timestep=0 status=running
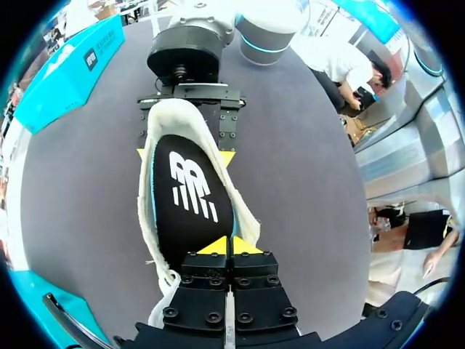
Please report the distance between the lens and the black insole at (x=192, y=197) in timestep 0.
107 millimetres
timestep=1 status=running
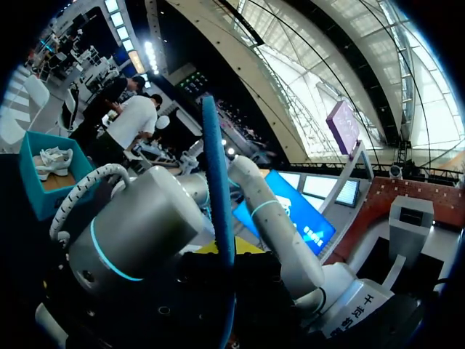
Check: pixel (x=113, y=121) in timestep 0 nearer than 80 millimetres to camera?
No
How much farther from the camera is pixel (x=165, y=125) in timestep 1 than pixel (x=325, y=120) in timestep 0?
4514 millimetres
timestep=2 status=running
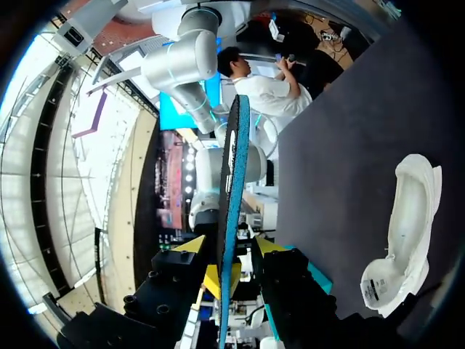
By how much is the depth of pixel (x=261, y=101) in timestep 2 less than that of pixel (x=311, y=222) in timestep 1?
524 millimetres
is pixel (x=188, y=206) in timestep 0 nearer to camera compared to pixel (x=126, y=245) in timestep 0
Yes
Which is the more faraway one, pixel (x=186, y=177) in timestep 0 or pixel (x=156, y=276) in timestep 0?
Pixel (x=156, y=276) in timestep 0
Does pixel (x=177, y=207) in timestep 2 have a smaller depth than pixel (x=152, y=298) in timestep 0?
No
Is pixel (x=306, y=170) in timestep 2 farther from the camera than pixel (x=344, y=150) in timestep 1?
No
